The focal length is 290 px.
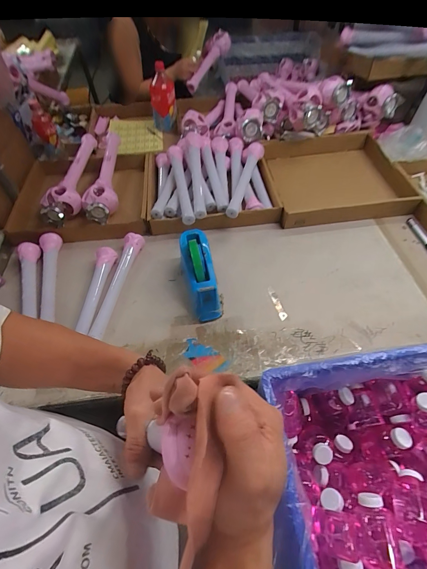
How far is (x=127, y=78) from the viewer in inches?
57.23

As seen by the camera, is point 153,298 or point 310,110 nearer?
point 153,298

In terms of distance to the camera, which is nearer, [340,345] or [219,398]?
[219,398]

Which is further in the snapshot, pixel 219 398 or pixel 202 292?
pixel 202 292

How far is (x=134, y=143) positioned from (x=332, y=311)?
101.3 cm

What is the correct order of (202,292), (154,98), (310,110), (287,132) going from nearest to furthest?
(202,292) < (310,110) < (287,132) < (154,98)

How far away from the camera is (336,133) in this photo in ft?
3.527

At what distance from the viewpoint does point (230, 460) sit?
0.166 metres

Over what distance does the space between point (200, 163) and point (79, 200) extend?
1.227 ft

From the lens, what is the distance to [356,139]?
3.438ft

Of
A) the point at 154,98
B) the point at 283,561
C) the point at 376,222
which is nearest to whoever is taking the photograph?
the point at 283,561

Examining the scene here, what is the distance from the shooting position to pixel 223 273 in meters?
0.753

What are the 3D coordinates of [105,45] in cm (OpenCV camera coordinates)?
(-56.2, -124.6, 151.9)

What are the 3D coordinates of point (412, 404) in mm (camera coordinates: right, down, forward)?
(381, 229, 556)

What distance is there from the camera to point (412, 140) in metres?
1.045

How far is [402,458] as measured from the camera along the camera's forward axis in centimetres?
51.5

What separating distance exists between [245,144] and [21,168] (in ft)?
2.485

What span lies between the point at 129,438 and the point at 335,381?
1.211 ft

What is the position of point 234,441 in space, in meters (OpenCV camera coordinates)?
(0.012, 0.088, 0.164)

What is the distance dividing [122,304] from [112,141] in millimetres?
644

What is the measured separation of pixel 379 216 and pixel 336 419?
0.584 metres

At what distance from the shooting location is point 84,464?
26.6 centimetres

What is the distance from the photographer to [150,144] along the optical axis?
117.3 centimetres
